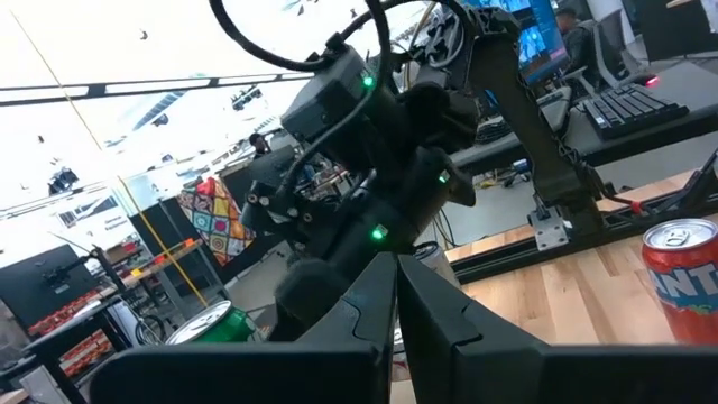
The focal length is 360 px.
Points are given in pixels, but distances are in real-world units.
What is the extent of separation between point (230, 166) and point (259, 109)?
3.021 ft

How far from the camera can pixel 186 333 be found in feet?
0.89

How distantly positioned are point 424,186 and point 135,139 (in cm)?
512.5

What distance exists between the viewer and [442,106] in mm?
257

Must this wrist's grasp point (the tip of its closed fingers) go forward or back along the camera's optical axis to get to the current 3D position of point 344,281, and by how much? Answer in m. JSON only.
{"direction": "forward", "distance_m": 0.068}

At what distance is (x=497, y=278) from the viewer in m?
0.65

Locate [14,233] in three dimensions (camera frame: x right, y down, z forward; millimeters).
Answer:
(-3371, 278, 3484)

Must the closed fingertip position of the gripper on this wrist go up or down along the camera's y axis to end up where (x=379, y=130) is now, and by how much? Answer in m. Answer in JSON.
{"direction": "up", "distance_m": 0.066}

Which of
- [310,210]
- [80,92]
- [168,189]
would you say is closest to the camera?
[310,210]

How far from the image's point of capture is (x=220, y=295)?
4241 mm

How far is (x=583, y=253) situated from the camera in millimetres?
596

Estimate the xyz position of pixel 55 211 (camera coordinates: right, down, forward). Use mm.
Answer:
(-3266, 67, 3827)

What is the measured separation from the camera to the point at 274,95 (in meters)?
5.22

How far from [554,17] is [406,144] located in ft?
4.36

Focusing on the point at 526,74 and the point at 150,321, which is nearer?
the point at 526,74

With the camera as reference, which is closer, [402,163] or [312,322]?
[312,322]

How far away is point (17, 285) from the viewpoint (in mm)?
2309

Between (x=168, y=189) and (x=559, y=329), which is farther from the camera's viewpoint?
(x=168, y=189)

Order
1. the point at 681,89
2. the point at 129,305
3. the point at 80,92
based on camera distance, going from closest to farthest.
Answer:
the point at 681,89 → the point at 129,305 → the point at 80,92

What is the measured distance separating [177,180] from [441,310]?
206.66 inches

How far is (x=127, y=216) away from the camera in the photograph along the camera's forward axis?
13.990 feet

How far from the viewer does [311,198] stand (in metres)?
0.25

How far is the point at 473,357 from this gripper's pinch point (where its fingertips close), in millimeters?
58

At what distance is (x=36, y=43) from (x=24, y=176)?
1.42m

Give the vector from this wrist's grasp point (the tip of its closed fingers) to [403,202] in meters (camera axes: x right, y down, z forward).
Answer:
(0.017, -0.021, 0.135)

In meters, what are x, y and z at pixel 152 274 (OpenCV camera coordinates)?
(-2.127, 0.699, 3.651)

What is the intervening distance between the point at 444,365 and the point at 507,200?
3.58 metres
